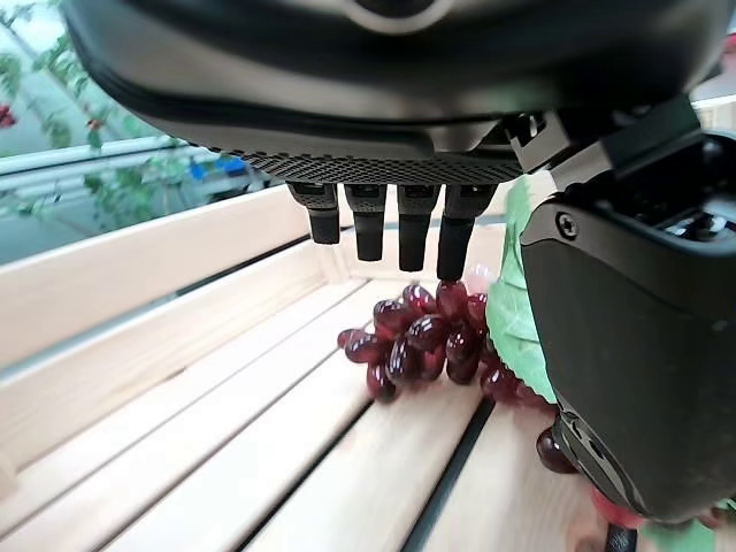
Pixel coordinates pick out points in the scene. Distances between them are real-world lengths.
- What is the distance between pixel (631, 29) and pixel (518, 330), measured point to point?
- Best guess: 13.3 centimetres.
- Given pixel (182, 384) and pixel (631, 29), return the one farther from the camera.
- The more distant is pixel (182, 384).
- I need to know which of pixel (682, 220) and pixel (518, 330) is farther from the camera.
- I'd go with pixel (518, 330).
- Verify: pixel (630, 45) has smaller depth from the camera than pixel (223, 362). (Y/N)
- Y
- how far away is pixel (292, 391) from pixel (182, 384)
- Approximately 11.2 centimetres.
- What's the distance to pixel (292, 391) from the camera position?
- It's about 24.4 centimetres away.
